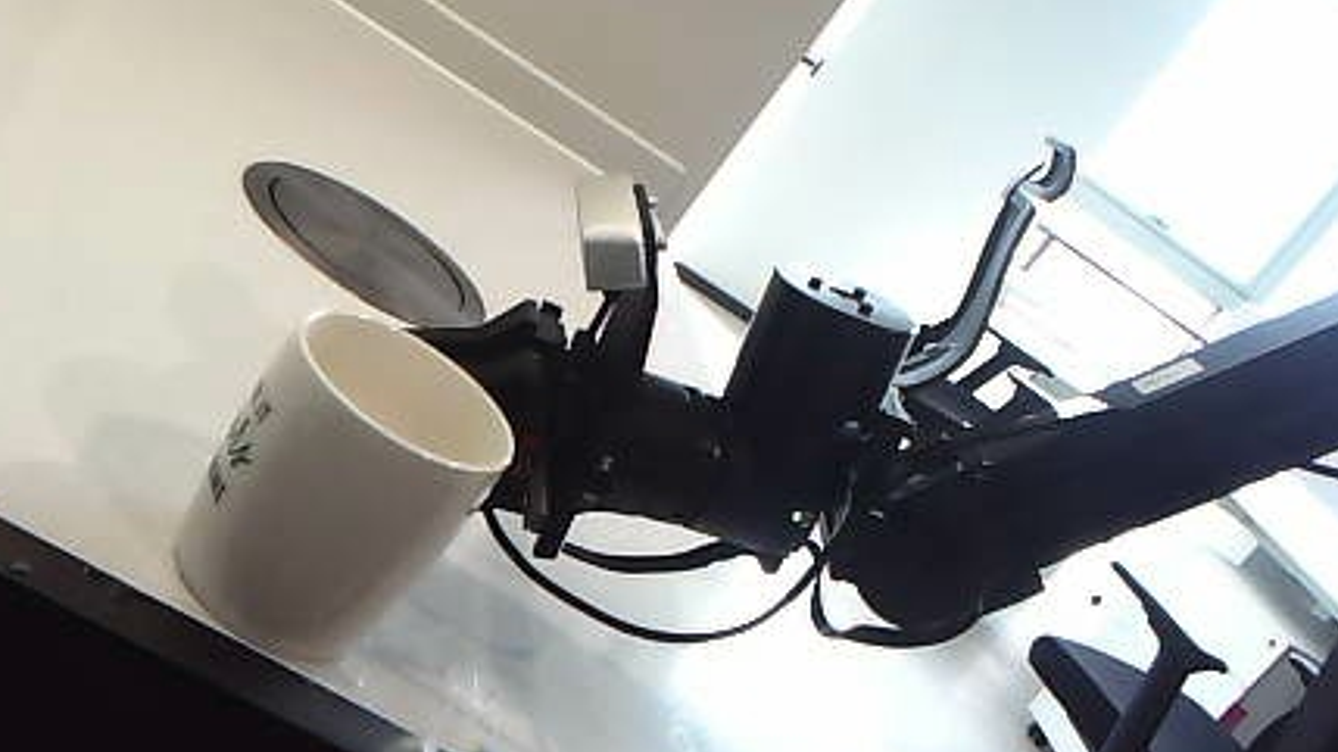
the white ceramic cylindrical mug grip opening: 80 millimeters
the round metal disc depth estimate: 850 millimeters
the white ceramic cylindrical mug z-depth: 448 millimeters
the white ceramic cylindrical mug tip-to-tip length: 117 millimeters
